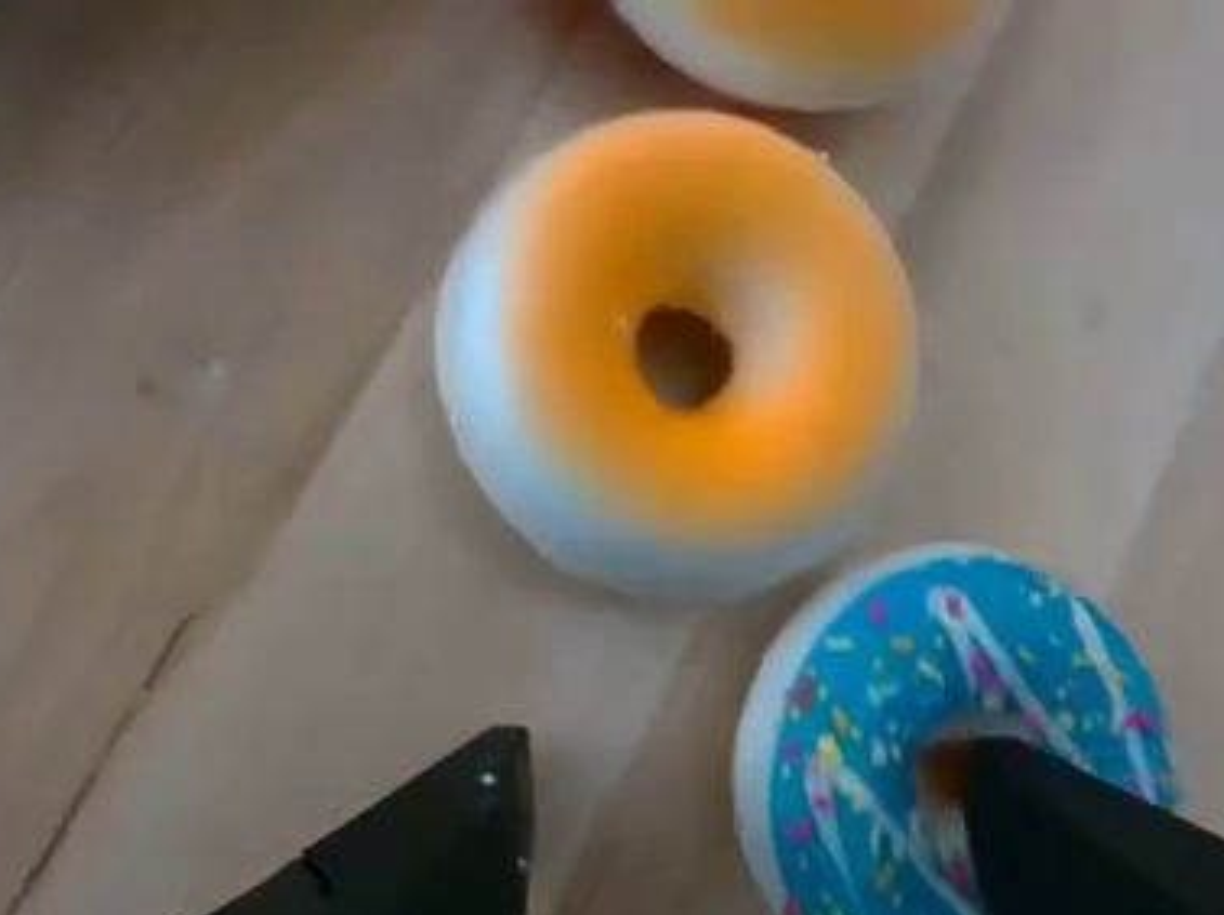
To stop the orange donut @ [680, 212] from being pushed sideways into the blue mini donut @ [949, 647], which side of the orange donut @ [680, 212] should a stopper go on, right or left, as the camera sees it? right
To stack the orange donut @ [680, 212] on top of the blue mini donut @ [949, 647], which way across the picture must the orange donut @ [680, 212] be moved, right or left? right
